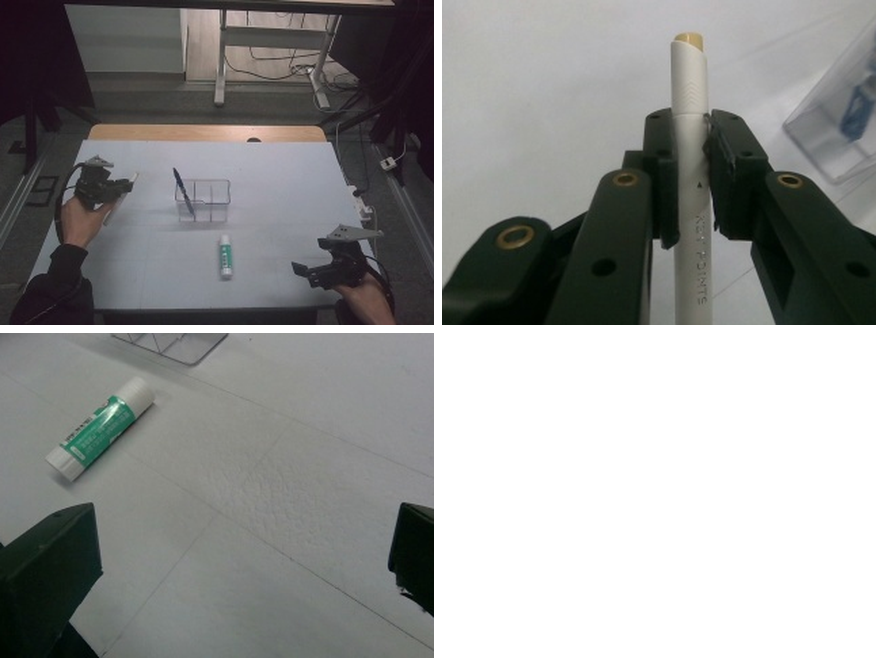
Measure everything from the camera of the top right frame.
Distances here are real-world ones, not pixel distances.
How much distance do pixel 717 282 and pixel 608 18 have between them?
0.223 m

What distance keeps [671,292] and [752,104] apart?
15.2 centimetres

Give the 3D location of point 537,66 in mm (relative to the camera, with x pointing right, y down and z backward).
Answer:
(-91, -72, -230)

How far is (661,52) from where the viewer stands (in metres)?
0.249

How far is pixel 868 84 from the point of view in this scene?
0.169 m

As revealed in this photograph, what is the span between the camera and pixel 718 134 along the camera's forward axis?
97 mm

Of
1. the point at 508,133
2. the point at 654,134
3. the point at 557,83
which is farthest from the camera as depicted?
the point at 557,83

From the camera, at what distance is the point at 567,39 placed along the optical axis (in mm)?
244

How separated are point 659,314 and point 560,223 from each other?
77mm

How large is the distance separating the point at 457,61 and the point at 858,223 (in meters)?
0.305

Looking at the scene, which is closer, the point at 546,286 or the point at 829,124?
the point at 546,286

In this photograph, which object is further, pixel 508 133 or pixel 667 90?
pixel 667 90

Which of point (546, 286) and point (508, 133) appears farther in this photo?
point (508, 133)

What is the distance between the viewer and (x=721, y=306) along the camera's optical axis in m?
0.171

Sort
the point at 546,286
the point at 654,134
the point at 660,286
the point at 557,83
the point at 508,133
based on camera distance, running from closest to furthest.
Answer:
the point at 546,286
the point at 654,134
the point at 660,286
the point at 508,133
the point at 557,83

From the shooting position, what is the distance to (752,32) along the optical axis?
27.1 cm

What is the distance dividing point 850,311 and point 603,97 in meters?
0.206

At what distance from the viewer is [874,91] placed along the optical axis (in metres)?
0.173

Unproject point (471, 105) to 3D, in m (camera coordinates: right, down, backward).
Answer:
(-0.127, -0.039, -0.211)

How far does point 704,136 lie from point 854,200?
16.5 cm

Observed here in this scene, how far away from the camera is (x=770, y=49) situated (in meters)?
0.264

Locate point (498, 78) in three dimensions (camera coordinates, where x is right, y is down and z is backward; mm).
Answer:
(-115, -60, -222)

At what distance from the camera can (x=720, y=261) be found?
0.596 feet
